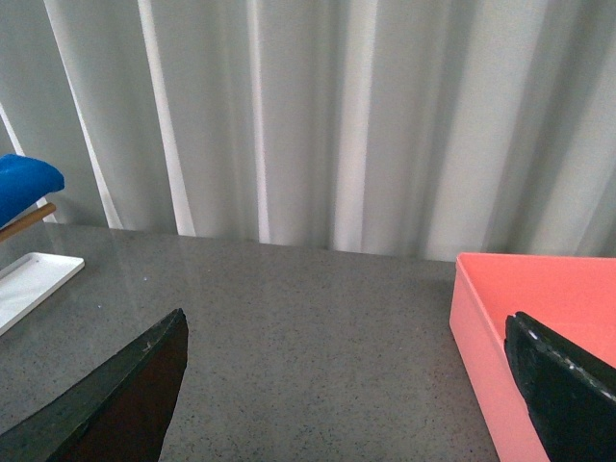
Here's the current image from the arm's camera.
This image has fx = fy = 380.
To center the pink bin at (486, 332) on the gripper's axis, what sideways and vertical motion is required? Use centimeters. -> Aiming the tool tip at the pink bin at (486, 332) without moving forward requires 16.9 centimetres to the right and 20.3 centimetres down.
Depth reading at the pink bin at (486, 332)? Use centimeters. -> The depth of the pink bin at (486, 332) is 37.9 centimetres.
